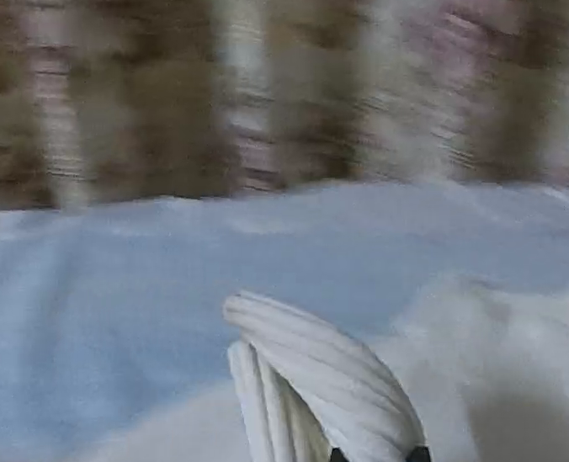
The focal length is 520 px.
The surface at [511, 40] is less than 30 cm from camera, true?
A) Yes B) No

B

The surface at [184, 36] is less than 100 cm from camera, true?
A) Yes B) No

A

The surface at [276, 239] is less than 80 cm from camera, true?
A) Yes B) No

A

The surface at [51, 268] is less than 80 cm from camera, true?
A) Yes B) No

A

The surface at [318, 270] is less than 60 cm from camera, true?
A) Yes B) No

A

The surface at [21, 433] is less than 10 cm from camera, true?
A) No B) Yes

A

